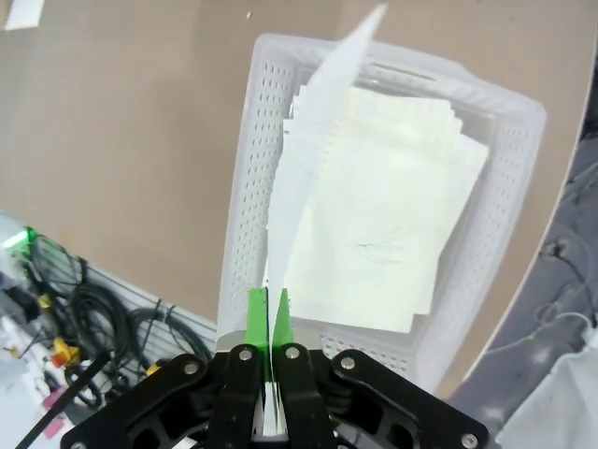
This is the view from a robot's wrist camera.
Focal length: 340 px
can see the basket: yes
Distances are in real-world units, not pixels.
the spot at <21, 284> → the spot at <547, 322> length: 1.96 m
